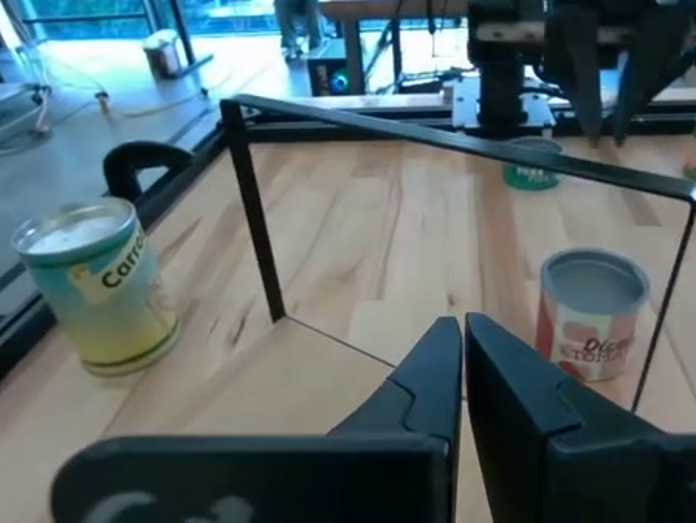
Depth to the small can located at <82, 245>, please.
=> 28.9 cm
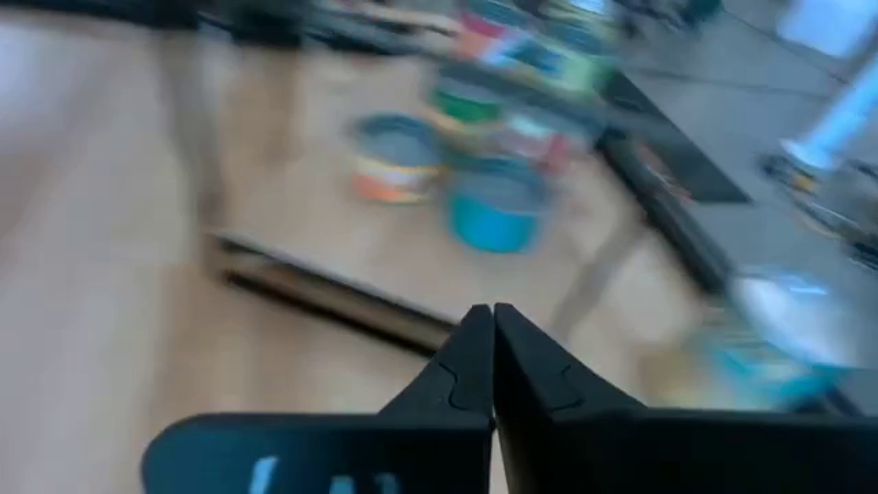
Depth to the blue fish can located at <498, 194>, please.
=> 28.7 cm
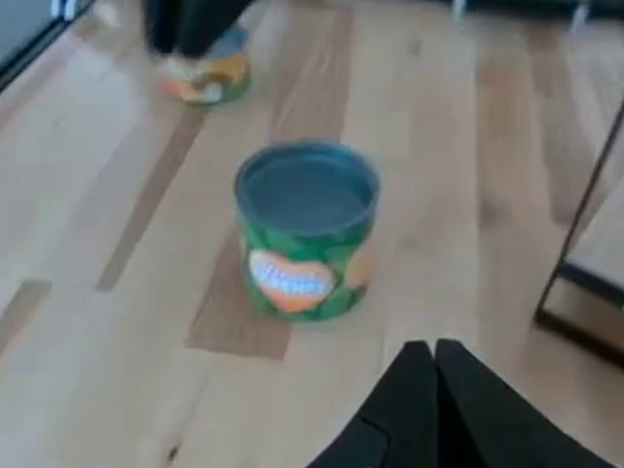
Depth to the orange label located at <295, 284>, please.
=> 26.0 cm
